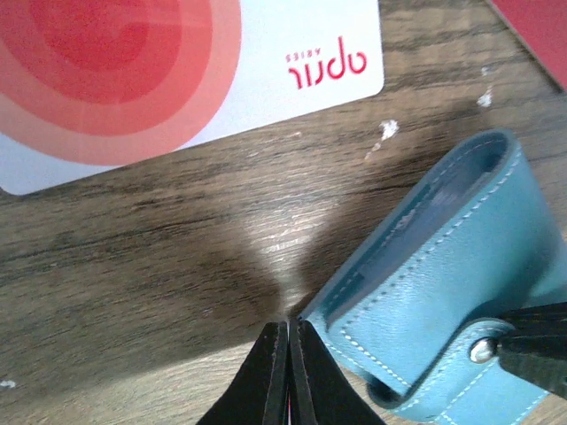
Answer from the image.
Point to the counter. -> (134, 266)
Distance from camera to the white april card at (178, 80): does it exceed 30 mm? True or false? -> True
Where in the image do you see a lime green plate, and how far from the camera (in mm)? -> No lime green plate in view, so I can't say.
